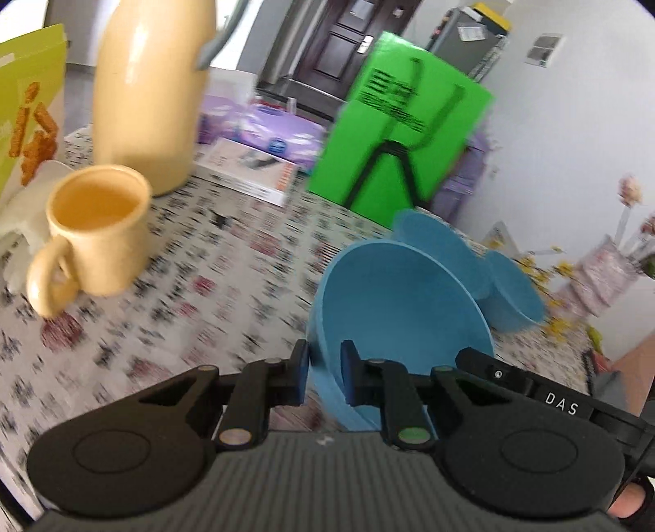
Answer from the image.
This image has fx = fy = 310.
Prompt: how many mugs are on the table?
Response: there is one mug on the table.

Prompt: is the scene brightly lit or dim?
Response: brightly lit

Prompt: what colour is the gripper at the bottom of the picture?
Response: the gripper is black.

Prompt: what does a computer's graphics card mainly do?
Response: it renders images and video for the display.

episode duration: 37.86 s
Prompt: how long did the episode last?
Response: the episode lasted 37.86 s.

Prompt: Distance, the green paper bag at (403, 139) to the tall yellow thermos jug at (150, 90) (centimeters)? Number only.
Response: 32.8

